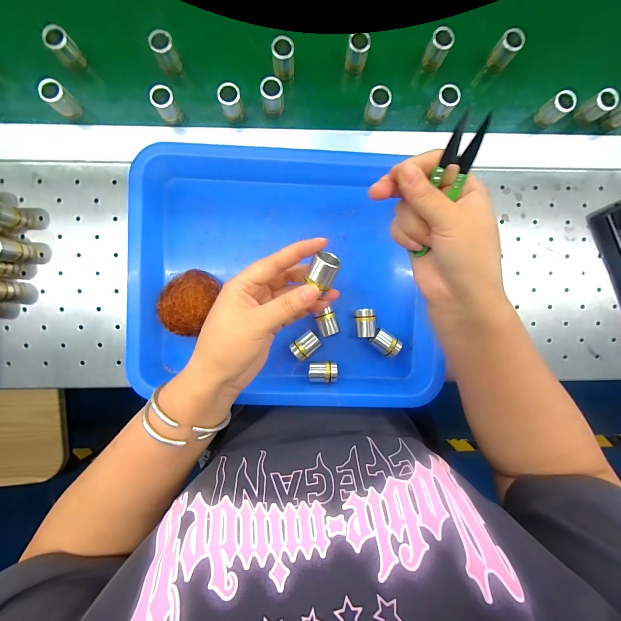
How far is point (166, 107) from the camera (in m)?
0.29
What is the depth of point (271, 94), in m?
0.30
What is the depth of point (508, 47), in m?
0.31
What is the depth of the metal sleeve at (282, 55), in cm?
31.2
